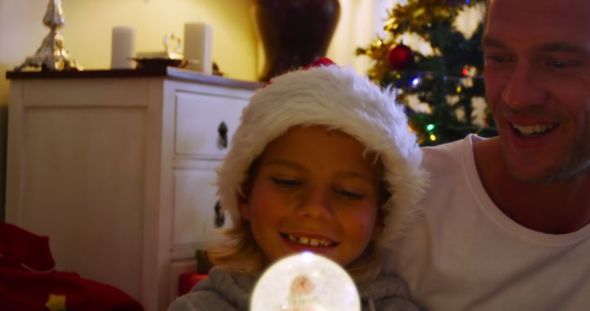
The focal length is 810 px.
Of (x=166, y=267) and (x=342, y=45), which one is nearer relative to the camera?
(x=166, y=267)

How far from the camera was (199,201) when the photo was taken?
106 inches

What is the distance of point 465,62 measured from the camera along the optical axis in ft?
9.54

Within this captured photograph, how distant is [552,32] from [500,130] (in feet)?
0.62

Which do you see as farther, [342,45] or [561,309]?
[342,45]

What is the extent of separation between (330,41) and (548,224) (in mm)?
2122

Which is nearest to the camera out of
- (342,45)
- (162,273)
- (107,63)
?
(162,273)

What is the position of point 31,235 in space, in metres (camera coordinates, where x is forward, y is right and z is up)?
(2.32, -0.75, -0.23)

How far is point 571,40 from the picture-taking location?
1266 millimetres

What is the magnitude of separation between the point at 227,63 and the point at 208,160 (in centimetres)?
111

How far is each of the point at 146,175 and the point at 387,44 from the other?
3.53 ft

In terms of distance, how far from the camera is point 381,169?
1.30 m

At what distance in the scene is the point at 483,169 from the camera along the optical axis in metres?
1.46

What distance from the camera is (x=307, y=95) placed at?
1259 mm

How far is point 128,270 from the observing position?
2.62 metres

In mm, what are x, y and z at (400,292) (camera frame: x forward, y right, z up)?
(1330, 175, -226)

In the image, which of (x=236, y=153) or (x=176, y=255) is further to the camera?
(x=176, y=255)

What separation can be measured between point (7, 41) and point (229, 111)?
0.79m

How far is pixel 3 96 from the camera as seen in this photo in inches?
110

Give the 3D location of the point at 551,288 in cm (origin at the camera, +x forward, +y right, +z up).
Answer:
(134, 43, -22)

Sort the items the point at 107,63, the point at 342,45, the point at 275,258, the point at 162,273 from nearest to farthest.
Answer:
the point at 275,258 → the point at 162,273 → the point at 107,63 → the point at 342,45

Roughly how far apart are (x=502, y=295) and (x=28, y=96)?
1.88 m

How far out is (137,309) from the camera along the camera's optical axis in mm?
2493
